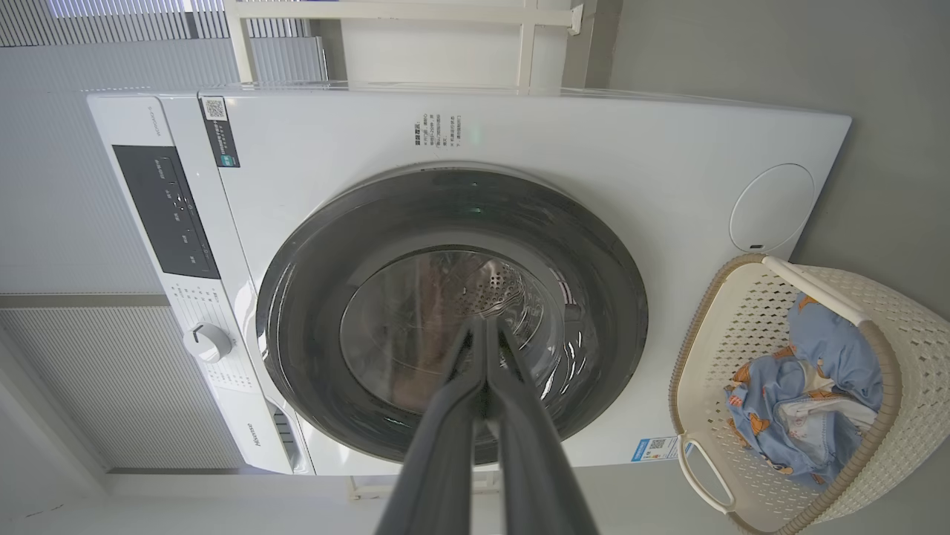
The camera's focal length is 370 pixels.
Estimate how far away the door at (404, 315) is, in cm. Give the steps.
Real size ~ 41.9 cm
Opposite edges: (266, 335), (642, 282)
Size in the image = sqrt((642 - 266)**2 + (335 - 282)**2) = 380 px
Depth = focal length * real size / size in the image = 370 * 41.9 / 380 = 40.8 cm
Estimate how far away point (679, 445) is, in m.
0.471
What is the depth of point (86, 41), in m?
0.980
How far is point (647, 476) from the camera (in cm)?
82.1
